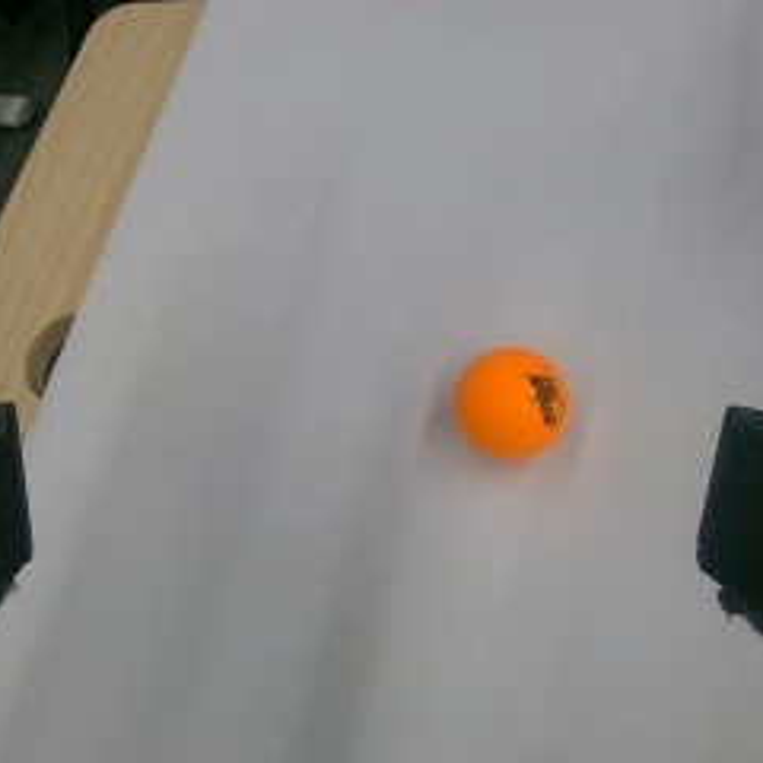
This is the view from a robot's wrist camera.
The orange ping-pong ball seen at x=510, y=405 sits 23 centimetres from the camera.
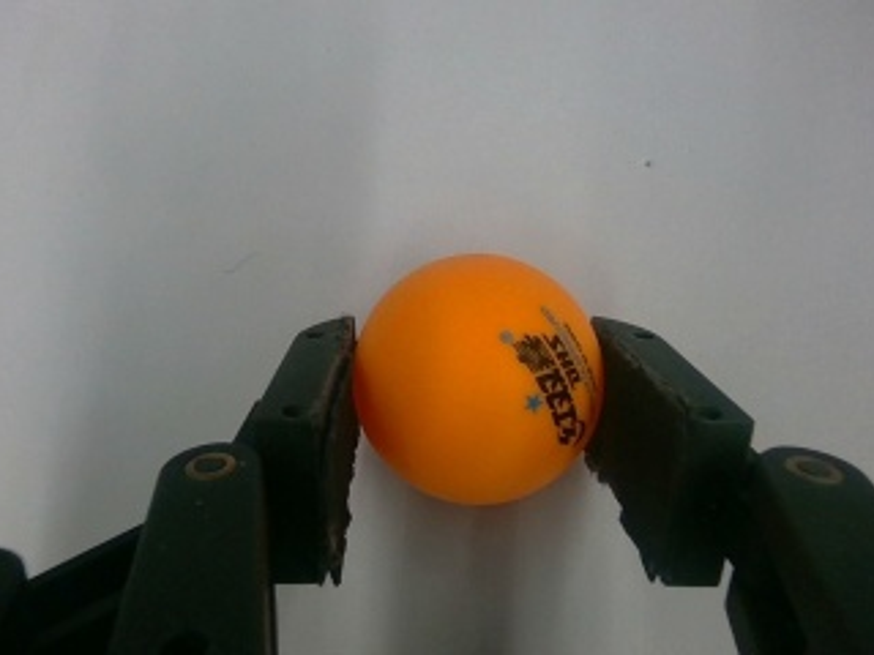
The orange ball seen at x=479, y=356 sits 7 centimetres from the camera.
